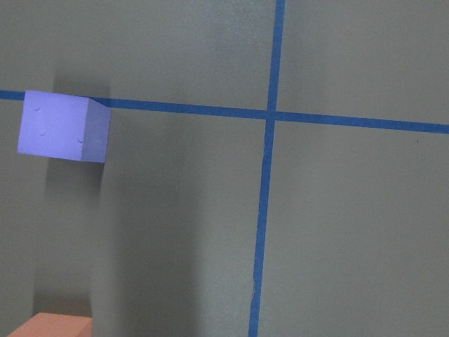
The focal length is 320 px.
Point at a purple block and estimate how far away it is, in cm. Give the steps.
Location: (66, 126)
Opposite edges: (61, 157), (68, 95)
Span in pixels = √((68 - 61)² + (157 - 95)²) = 62 px
Actual span ≈ 6.0 cm
Distance from the camera = focal length · actual span / span in pixels = 320 · 6.0 / 62 = 31.0 cm
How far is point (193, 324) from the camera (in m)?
0.36
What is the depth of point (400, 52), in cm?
36.6
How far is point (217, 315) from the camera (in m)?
0.36
